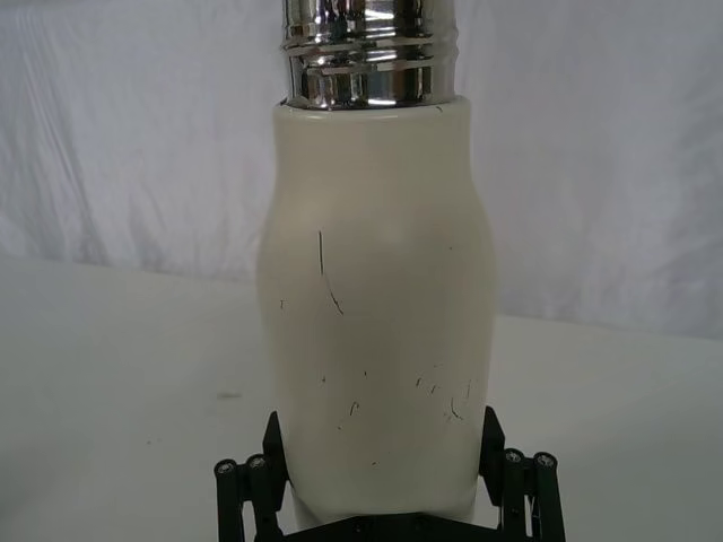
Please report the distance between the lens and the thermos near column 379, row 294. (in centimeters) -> The thermos near column 379, row 294 sits about 10.5 centimeters away.
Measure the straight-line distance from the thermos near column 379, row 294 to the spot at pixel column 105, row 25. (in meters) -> approx 0.555 meters
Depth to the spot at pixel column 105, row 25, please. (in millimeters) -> Close to 486 millimeters.
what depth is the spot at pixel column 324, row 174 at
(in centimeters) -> The depth is 10.1 centimeters.
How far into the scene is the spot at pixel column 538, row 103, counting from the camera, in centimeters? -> Roughly 37.3 centimeters from the viewpoint.
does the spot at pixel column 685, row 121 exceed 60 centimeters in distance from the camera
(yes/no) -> No
